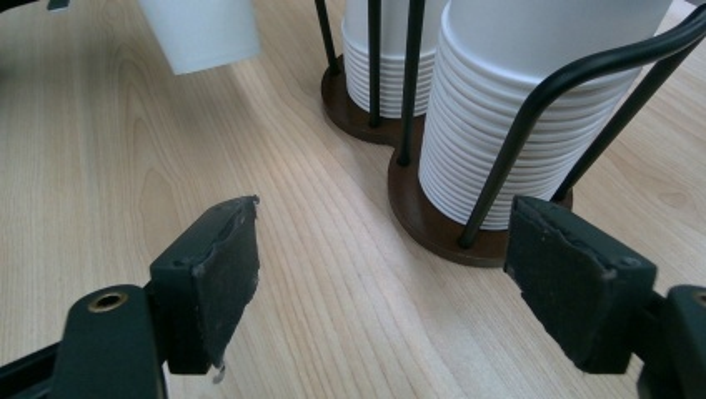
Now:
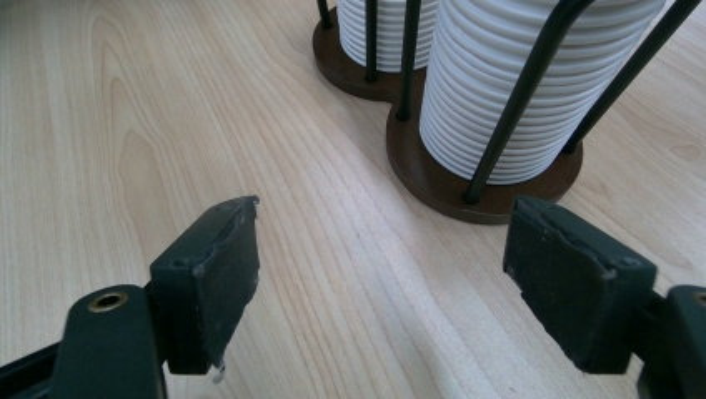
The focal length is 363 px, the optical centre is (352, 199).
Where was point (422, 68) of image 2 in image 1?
[421, 116]
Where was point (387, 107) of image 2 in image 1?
[389, 150]
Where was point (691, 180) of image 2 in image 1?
[678, 227]
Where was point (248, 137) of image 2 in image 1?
[259, 177]
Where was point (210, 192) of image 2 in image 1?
hidden
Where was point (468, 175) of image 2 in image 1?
[463, 220]
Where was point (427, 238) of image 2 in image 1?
[424, 279]
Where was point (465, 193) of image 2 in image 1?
[460, 237]
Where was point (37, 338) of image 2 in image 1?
hidden
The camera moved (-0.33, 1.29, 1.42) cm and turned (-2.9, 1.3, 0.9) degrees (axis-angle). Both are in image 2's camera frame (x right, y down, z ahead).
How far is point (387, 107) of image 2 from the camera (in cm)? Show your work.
Match in image 1: (389, 150)
Lens distortion: small
Without the rotation = (389, 150) rotated by (2.9, -1.3, -0.9) degrees = (380, 131)
Parallax in y = 131 - 107 = 24 px
Pixels from centre = 131 - 199 = -68 px
Depth = (focal length × move down - pixels from centre × move ahead) / parallax = (363 × 1.29 - (-68) × 1.42) / 24 = (468.27 - (-96.56)) / 24 = 564.83 / 24 = 23.5 cm
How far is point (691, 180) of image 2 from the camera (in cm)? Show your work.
Match in image 1: (678, 227)
Lens distortion: small
Without the rotation = (678, 227) rotated by (2.9, -1.3, -0.9) degrees = (663, 203)
Parallax in x = 663 - 691 = -28 px
Pixels from centre = 663 - 352 = 311 px
Depth = (focal length × move right - pixels from centre × move ahead) / parallax = (363 × (-0.33) - 311 × 1.42) / (-28) = (-119.79 - 441.62) / (-28) = -561.41 / (-28) = 20.1 cm
